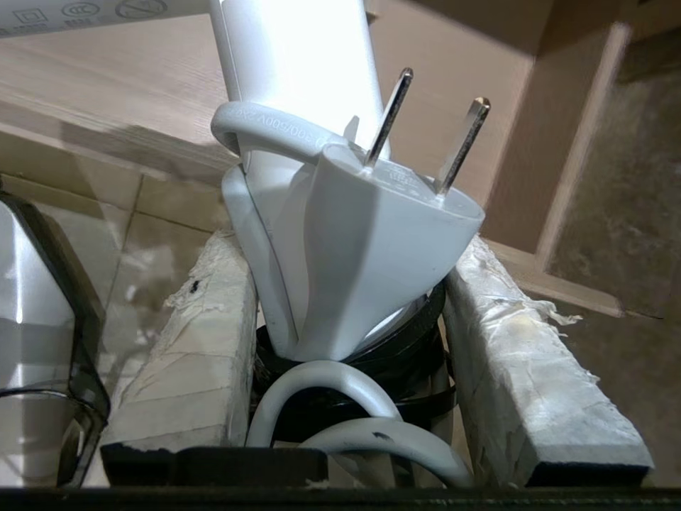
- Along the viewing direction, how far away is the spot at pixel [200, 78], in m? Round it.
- 0.49 metres
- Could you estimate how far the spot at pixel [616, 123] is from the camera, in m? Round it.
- 0.61 metres
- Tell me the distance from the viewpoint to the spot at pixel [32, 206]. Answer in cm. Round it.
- 51 centimetres
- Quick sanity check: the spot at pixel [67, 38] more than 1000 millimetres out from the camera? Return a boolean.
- false
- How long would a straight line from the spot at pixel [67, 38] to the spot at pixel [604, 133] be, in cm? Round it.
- 65 centimetres
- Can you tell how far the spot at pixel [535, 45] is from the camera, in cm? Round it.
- 61 centimetres
